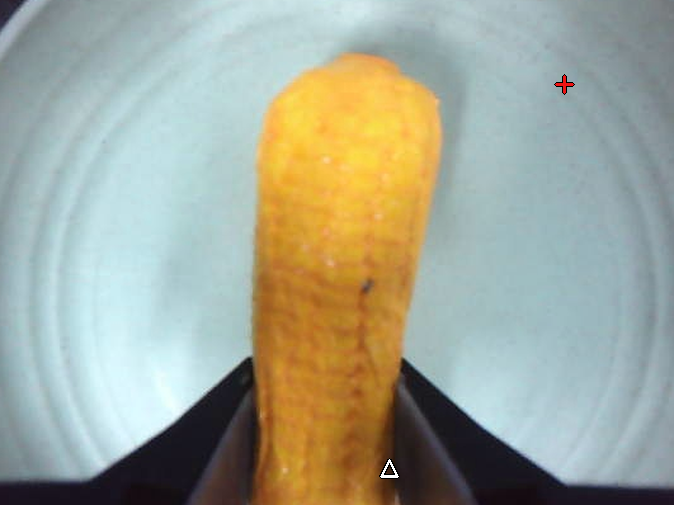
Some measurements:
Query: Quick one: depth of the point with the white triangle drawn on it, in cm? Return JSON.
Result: {"answer_cm": 11.2}
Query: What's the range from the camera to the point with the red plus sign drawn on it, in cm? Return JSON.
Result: {"answer_cm": 14.4}
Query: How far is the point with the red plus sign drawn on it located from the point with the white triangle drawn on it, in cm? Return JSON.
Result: {"answer_cm": 10.1}
